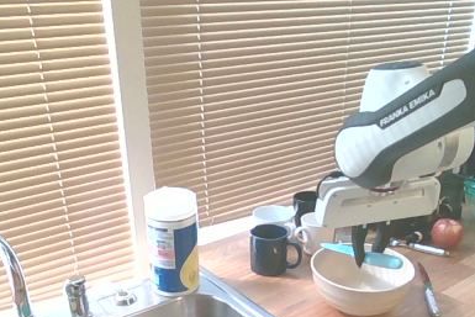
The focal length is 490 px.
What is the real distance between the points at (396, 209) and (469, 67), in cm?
36.6
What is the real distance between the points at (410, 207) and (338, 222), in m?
0.119
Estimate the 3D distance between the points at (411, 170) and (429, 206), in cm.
21.9
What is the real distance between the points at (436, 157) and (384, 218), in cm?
20.4
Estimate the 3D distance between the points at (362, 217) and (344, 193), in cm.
6.1
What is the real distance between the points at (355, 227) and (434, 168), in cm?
20.4
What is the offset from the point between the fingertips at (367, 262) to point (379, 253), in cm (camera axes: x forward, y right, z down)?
-2.1, 1.4, -1.7
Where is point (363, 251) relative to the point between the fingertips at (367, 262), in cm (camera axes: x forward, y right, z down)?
-2.8, -1.7, -2.1
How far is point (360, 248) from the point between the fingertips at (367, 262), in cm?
4.6
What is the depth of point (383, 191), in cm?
76.1
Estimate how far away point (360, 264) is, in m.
0.858
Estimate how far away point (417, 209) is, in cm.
80.2
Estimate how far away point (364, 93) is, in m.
0.703
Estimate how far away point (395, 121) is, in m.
0.548
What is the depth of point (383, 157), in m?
0.578
